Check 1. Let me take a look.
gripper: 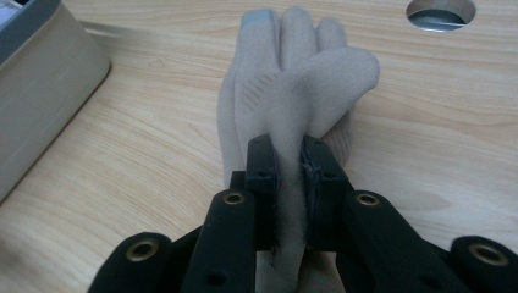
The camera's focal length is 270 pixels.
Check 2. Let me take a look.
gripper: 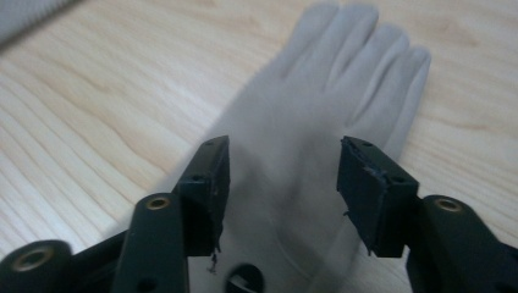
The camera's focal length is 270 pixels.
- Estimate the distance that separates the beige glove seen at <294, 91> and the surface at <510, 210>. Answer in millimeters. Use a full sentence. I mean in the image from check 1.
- The beige glove seen at <294, 91> and the surface at <510, 210> sit about 138 millimeters from each other.
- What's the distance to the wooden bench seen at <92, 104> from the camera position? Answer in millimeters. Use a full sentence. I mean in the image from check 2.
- Along the camera's viewing axis, the wooden bench seen at <92, 104> is 149 millimeters out.
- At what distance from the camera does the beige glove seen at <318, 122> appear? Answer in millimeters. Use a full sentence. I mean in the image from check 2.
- The distance between the lens and the beige glove seen at <318, 122> is 113 millimeters.
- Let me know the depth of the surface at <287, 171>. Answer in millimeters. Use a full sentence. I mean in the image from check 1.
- The surface at <287, 171> is at a depth of 96 millimeters.
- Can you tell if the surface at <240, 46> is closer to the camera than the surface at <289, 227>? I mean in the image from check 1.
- No
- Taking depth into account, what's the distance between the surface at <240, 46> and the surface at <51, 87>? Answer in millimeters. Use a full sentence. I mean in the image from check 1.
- Measured point to point, the surface at <240, 46> and the surface at <51, 87> are 190 millimeters apart.
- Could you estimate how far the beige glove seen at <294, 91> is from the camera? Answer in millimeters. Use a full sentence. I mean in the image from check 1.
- From the lens, the beige glove seen at <294, 91> is about 119 millimeters away.
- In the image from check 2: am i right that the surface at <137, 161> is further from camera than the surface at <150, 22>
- No
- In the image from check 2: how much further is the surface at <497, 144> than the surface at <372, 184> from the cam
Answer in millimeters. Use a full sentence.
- The extra depth of the surface at <497, 144> over the surface at <372, 184> is 64 millimeters.
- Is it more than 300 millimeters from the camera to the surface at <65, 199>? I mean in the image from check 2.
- No
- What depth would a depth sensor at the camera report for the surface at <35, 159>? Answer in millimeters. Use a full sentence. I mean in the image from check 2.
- Relative to the camera, the surface at <35, 159> sits at a depth of 134 millimeters.
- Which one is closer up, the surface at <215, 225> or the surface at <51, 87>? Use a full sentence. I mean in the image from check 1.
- The surface at <215, 225> and the surface at <51, 87> differ in depth, and the closer of them is the surface at <215, 225>.
